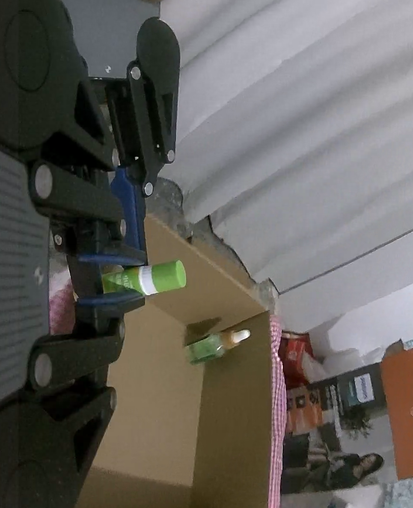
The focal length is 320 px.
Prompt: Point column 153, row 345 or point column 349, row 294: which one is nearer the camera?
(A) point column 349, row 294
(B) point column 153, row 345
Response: (B) point column 153, row 345

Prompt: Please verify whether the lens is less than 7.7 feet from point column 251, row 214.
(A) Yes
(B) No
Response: (A) Yes

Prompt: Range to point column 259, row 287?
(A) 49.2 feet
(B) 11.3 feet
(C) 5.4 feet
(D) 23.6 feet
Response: (C) 5.4 feet

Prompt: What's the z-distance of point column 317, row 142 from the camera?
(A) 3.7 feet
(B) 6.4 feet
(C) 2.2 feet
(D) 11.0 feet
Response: (A) 3.7 feet

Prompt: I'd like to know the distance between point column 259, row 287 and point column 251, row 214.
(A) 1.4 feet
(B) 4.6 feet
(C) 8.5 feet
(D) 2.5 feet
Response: (A) 1.4 feet

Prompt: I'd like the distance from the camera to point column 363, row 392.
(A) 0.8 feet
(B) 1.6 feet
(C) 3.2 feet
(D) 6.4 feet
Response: (C) 3.2 feet

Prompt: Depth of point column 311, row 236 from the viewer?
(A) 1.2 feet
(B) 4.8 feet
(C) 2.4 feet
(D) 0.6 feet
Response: (B) 4.8 feet

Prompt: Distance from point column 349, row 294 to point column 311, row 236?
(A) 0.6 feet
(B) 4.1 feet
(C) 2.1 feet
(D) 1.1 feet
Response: (D) 1.1 feet

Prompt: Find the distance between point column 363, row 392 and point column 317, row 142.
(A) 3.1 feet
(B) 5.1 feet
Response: (A) 3.1 feet

